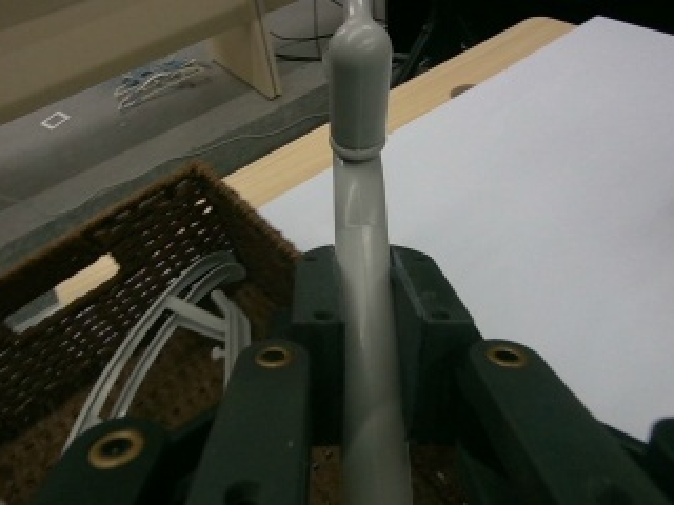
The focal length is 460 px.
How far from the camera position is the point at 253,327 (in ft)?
1.210

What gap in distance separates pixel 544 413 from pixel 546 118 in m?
0.538

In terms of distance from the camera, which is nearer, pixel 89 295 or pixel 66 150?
pixel 89 295

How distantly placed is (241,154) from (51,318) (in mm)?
1376

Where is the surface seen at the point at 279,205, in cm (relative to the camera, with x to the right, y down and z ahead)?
(-6.1, -5.0, 48.0)

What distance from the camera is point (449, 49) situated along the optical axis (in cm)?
151.6

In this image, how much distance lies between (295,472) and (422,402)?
0.035 m

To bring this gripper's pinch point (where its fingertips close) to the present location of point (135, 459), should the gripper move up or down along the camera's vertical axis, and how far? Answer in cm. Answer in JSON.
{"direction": "down", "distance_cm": 1.8}

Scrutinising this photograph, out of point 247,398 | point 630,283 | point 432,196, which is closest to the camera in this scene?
point 247,398

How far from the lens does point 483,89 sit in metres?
0.574

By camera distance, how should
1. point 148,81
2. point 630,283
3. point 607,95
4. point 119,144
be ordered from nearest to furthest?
point 630,283, point 607,95, point 119,144, point 148,81

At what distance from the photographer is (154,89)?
2.026m

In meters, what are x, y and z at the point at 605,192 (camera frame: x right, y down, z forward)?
(0.257, -0.057, 0.442)

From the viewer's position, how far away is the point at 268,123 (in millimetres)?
1735

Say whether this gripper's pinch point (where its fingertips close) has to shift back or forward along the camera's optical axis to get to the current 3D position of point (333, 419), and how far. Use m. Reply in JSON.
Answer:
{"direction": "back", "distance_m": 0.032}

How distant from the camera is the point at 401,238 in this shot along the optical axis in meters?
0.430

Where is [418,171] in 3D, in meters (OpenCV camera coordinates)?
(0.086, -0.086, 0.489)

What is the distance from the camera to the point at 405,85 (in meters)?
0.636

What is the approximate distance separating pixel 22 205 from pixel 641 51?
1820 millimetres

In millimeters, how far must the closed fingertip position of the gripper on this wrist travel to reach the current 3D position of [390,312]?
17

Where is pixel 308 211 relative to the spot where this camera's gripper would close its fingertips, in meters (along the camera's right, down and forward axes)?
(-0.036, -0.049, 0.355)

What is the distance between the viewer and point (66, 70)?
1380 mm

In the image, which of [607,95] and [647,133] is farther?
[607,95]

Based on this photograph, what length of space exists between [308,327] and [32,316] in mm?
326

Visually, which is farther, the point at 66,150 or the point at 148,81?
the point at 148,81

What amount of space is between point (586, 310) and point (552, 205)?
0.119 m

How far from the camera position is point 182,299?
345 millimetres
